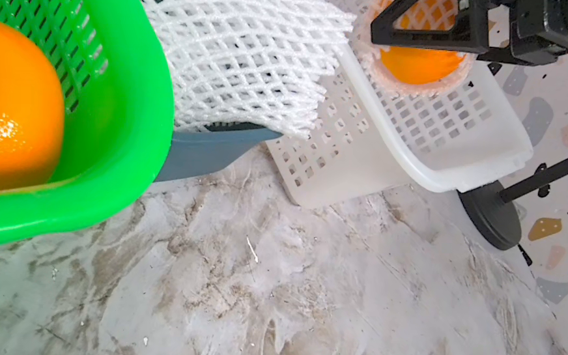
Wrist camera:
Does pixel (146, 294) or pixel (31, 163) sit farther from the camera?
Answer:
Pixel (146, 294).
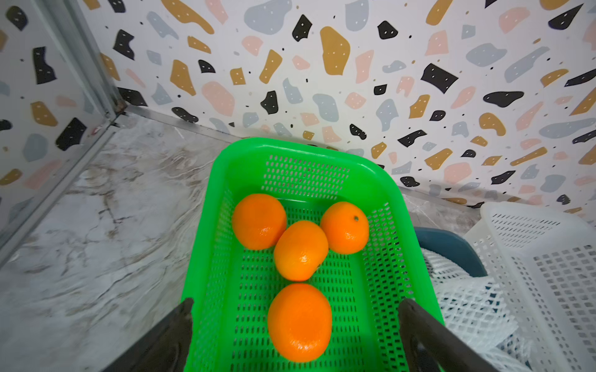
Does pixel (122, 109) or pixel (234, 171) sit farther from the camera?
Answer:
Pixel (122, 109).
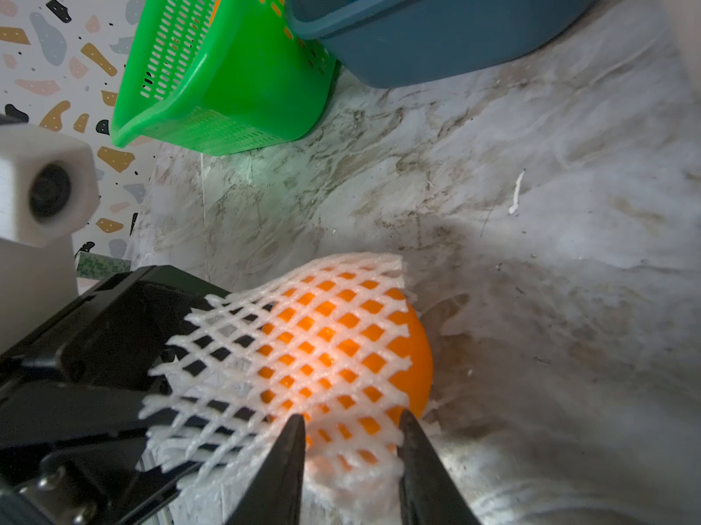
Does pixel (61, 185) or pixel (224, 138) sit farther from the camera?
Answer:
Pixel (224, 138).
